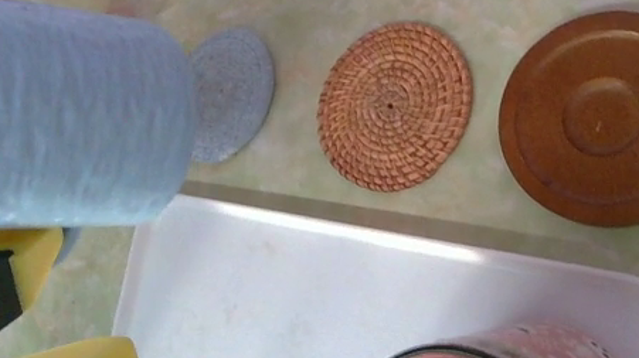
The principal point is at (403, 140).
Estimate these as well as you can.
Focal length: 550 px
Operator: Please report the offset of the light-blue cup from the fingertips as a signed x, y, z triple in millimetres along the camera axes x right, y up, z forward.
Robot: (-130, 51, 118)
